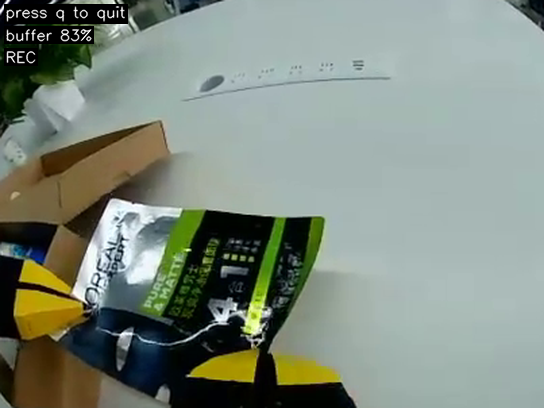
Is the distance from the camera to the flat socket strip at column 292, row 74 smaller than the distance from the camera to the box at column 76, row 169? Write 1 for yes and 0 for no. 0
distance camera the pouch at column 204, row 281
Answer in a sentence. Its depth is about 14.3 centimeters.
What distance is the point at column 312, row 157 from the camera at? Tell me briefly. 25.8 centimeters or so.
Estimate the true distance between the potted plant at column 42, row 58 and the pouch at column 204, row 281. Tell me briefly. Around 63.3 centimeters, point to point.
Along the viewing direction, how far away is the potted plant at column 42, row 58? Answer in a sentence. It's roughly 40.0 centimeters from the lens.
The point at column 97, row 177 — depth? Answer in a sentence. Its depth is about 20.2 centimeters.
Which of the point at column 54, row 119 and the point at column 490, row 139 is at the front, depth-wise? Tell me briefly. the point at column 490, row 139
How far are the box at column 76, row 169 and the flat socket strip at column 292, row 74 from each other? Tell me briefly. Just about 28.5 centimeters.
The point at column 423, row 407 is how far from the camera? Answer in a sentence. It's about 12.3 centimeters away.
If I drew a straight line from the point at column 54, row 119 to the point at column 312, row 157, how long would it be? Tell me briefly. Looks like 63.7 centimeters.
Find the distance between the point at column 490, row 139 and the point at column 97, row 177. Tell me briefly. Somewhere around 36.0 centimeters.
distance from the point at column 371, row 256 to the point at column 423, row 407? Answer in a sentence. They're about 11.2 centimeters apart.
